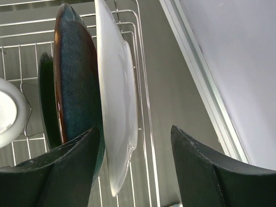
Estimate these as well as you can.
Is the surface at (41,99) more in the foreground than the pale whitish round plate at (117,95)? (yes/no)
No

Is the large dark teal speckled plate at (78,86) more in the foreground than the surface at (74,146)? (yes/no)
No

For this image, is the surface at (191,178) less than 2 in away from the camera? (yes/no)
No

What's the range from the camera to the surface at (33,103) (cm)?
33.9 cm

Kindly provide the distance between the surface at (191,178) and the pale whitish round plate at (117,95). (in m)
0.072 m

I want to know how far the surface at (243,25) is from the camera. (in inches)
9.0 in

